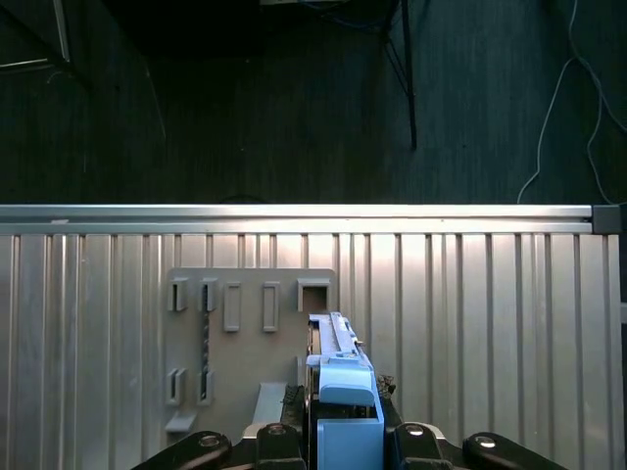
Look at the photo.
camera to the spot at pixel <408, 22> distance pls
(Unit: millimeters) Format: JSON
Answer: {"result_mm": 1058}
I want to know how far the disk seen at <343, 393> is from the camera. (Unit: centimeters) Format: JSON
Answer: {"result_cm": 12.1}
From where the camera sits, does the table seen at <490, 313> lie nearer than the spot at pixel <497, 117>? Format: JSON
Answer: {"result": true}
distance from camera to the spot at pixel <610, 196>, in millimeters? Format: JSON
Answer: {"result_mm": 1340}
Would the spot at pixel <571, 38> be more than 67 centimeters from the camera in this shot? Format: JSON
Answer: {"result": true}
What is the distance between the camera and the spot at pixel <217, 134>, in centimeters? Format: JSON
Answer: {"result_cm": 129.1}
